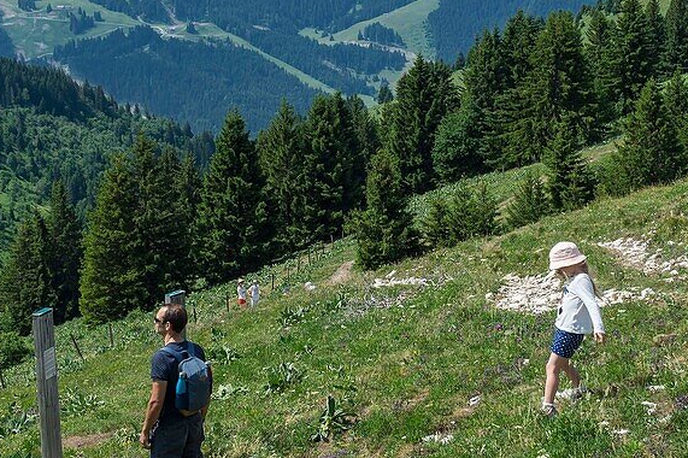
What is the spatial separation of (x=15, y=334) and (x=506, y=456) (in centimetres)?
4771

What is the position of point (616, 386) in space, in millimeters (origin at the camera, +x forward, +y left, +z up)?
(11578, -4214, -2410)

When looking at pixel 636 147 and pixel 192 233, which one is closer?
pixel 636 147

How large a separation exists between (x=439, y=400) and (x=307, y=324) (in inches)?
401

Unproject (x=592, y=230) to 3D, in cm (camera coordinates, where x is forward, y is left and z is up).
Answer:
(2482, -839, -5)

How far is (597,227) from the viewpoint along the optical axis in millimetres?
24978

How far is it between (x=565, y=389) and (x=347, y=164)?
6302cm

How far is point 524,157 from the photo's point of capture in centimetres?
7200

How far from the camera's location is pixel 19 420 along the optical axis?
20815mm

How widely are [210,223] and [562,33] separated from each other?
3798 centimetres

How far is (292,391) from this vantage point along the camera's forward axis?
16.9m

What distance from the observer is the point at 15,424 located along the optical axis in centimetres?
2040

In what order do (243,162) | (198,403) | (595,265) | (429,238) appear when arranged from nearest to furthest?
(198,403)
(595,265)
(429,238)
(243,162)

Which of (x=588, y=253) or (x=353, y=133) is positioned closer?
(x=588, y=253)

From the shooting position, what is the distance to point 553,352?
10993 millimetres

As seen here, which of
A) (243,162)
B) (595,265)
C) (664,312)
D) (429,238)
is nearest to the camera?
(664,312)

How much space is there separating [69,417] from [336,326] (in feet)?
24.0

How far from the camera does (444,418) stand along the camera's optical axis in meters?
13.0

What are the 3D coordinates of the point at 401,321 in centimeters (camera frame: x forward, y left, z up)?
(2052, -159, -245)

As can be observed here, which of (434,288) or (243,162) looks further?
(243,162)

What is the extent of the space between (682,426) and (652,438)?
1.59 ft

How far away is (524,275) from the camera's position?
22.4 meters

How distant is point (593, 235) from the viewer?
955 inches
